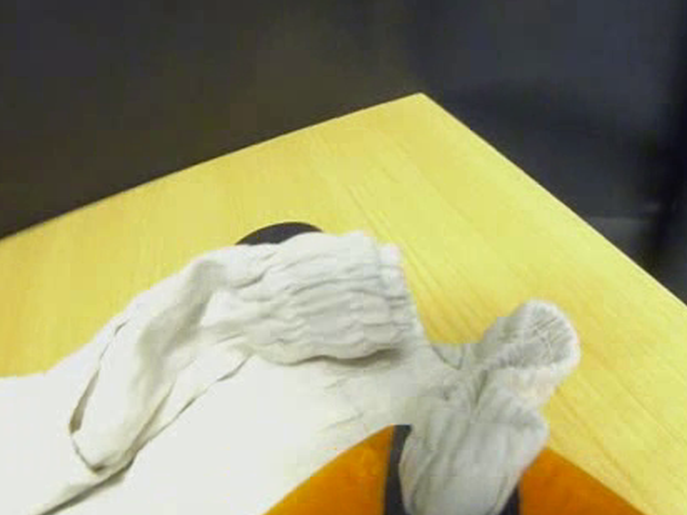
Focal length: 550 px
Input: Depth-wise, the trousers seen at (44, 464) or pixel (47, 255): which comes first?
Output: trousers seen at (44, 464)
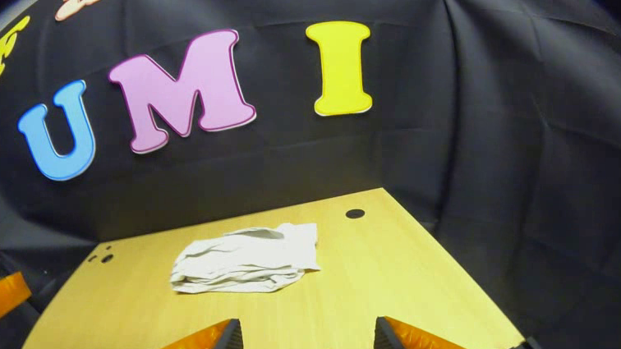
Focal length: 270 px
Input: Depth-wise, pixel (295, 251) or pixel (117, 251): which comes first?
Output: pixel (295, 251)
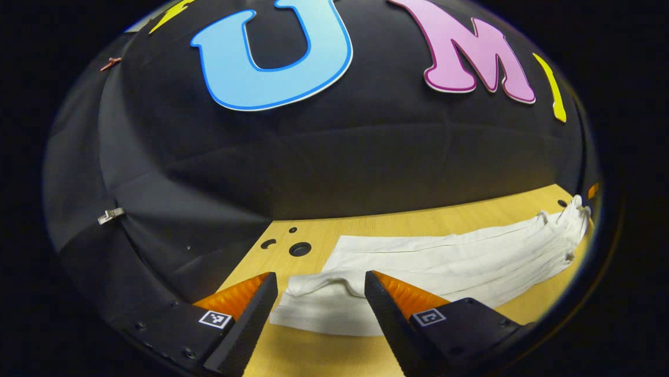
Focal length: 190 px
Input: Depth-wise, pixel (180, 277) or the white trousers seen at (442, 263): which comes first?
Output: white trousers seen at (442, 263)
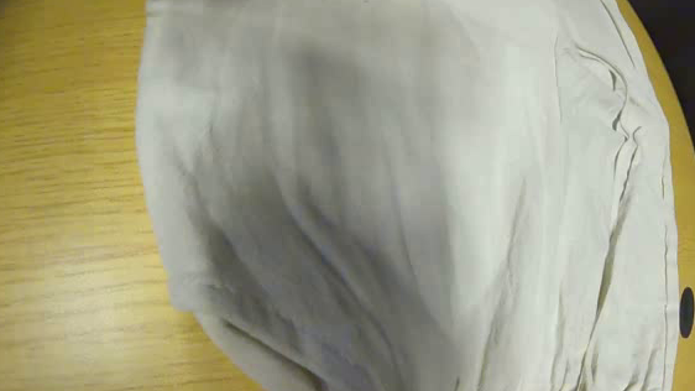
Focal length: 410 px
Input: Depth-wise, the trousers seen at (393, 163) or pixel (194, 319): which comes first?
Output: pixel (194, 319)
